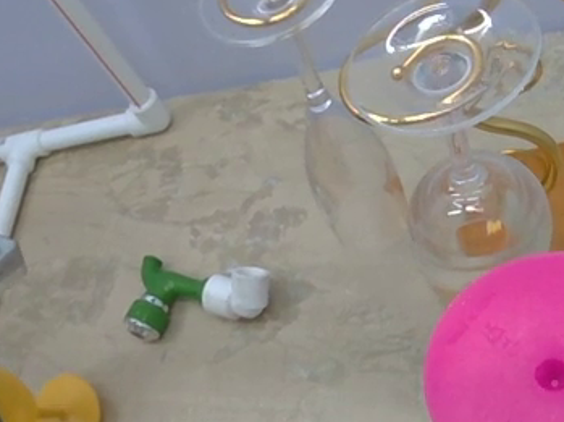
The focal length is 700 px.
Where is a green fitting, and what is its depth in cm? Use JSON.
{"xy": [168, 286], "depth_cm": 67.9}
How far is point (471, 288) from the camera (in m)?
0.220
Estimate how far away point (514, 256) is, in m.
0.334
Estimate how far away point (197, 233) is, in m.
0.730
